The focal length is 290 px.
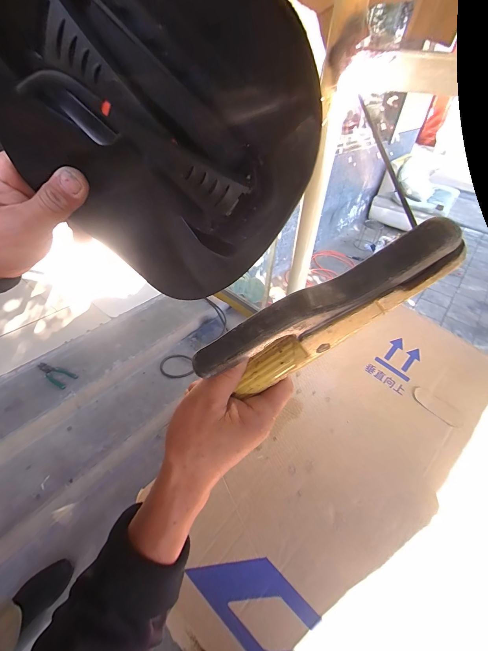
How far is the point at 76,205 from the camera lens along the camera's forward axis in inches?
10.00

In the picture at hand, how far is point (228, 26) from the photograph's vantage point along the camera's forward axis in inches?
5.37

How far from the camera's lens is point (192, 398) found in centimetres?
24.6

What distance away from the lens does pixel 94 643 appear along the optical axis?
0.215m

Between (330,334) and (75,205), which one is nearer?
(330,334)

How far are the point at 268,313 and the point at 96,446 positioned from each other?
1206 millimetres

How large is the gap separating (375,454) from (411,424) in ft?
0.291

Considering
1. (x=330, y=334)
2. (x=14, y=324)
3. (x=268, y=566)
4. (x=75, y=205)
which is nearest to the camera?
(x=330, y=334)

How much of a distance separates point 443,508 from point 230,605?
475 mm

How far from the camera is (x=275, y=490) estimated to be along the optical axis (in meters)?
0.523

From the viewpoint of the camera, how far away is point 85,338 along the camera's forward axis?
1406 mm

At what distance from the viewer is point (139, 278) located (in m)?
1.909

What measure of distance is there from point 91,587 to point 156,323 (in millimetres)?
1384

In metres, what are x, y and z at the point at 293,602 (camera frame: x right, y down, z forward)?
(0.077, 0.427, 0.445)

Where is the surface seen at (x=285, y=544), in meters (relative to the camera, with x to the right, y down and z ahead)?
(0.070, 0.373, 0.492)

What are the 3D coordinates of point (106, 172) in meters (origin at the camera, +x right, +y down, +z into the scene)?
(-0.113, -0.126, 0.237)

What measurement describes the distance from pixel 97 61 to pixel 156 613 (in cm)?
38.8

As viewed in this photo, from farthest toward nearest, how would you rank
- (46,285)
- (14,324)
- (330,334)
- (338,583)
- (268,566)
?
(46,285)
(14,324)
(268,566)
(338,583)
(330,334)

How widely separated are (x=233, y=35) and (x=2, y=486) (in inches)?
56.24

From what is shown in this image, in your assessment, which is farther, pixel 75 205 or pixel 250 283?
pixel 250 283

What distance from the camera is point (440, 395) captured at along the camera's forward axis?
53.8cm

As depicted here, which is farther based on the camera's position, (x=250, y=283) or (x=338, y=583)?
(x=250, y=283)

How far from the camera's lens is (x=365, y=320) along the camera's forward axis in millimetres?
218
